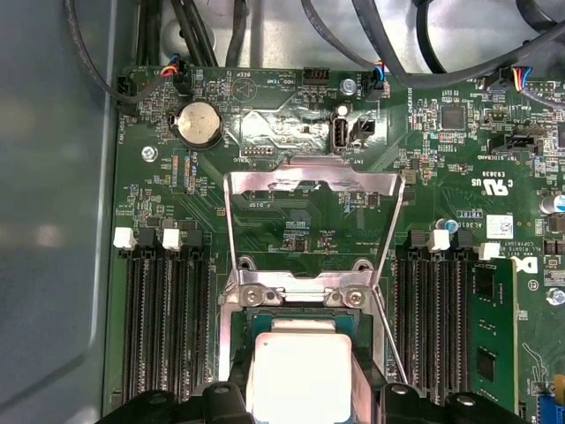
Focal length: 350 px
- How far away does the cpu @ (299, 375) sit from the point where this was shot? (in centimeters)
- 14.7 cm
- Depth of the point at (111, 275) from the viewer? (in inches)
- 6.3 in
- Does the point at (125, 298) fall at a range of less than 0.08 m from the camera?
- No
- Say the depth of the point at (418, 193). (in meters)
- 0.168 m
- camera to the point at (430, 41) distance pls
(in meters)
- 0.187 m
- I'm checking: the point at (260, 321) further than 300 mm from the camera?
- No
